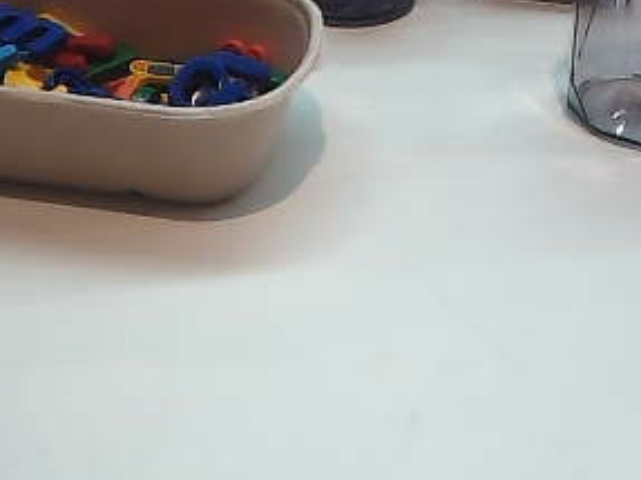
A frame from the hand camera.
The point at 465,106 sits 42.9 centimeters from the camera.
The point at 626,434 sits 28.4 centimeters from the camera.
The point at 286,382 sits 29.6 centimeters from the camera.
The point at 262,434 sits 28.0 centimeters from the camera.
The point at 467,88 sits 44.1 centimeters from the camera.
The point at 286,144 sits 39.9 centimeters from the camera.
